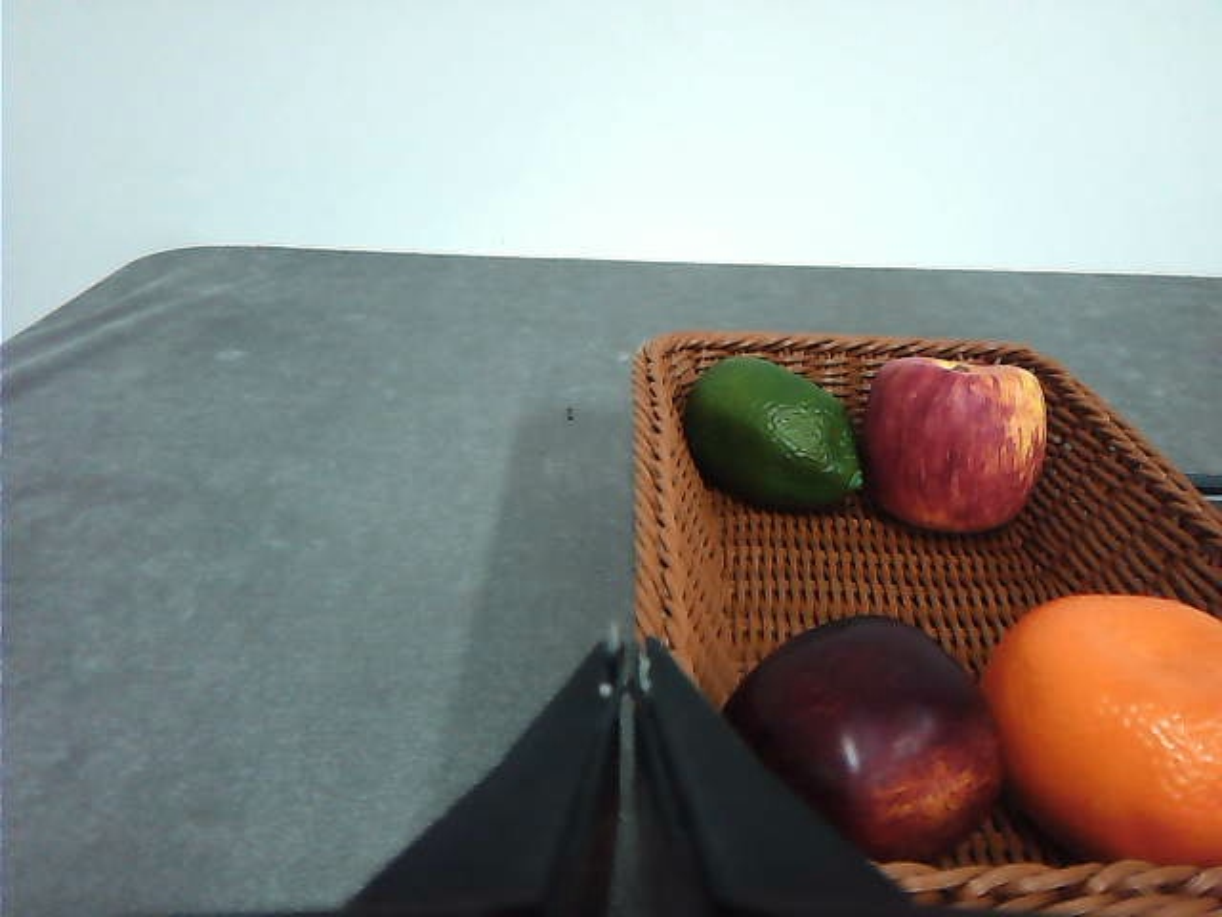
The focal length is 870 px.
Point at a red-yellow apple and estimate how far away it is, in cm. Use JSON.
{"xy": [957, 430], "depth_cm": 33.1}
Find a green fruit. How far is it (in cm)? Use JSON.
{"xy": [770, 434], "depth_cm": 35.4}
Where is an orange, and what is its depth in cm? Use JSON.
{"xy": [1100, 686], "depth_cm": 21.4}
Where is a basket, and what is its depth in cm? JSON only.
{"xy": [736, 577], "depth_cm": 33.7}
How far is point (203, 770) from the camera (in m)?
0.261
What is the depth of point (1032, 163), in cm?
68.4
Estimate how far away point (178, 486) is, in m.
0.393
